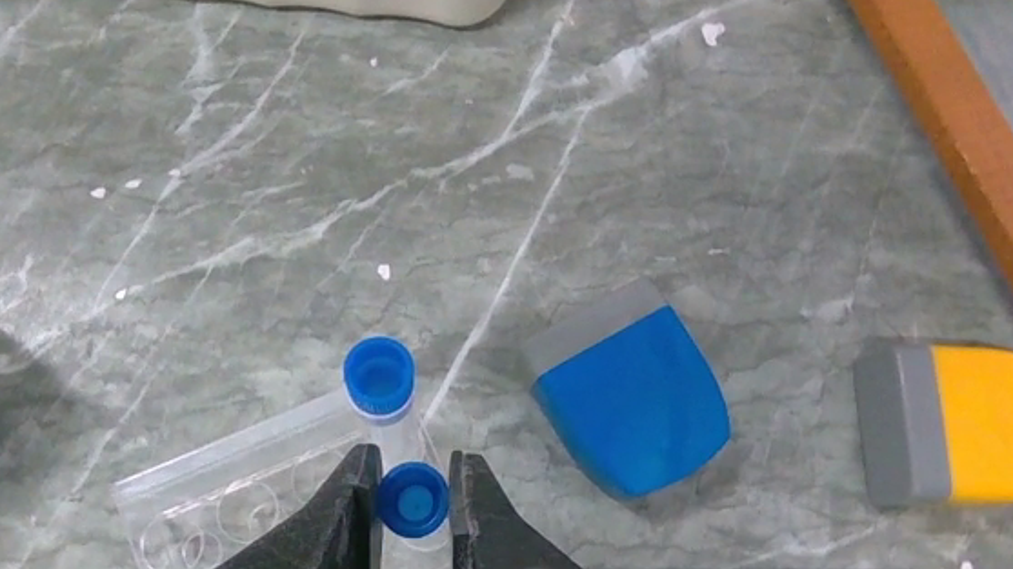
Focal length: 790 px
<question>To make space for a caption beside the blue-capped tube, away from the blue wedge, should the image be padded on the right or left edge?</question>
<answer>left</answer>
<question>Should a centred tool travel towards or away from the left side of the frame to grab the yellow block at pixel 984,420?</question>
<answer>away from</answer>
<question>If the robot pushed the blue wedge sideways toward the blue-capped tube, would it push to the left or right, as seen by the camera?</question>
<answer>left</answer>
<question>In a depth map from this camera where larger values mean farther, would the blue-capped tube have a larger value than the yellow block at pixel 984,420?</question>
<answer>no</answer>
